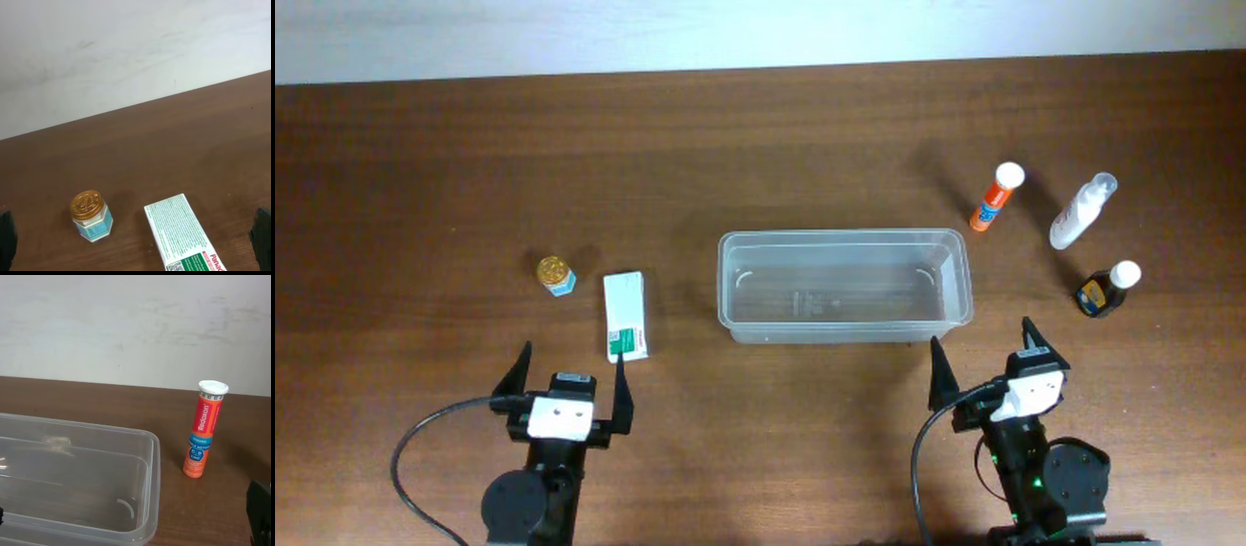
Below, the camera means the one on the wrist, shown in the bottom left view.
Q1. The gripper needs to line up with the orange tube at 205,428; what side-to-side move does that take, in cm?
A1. right: 11.9 centimetres

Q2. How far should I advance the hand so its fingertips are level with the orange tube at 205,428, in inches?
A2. 7.9 inches

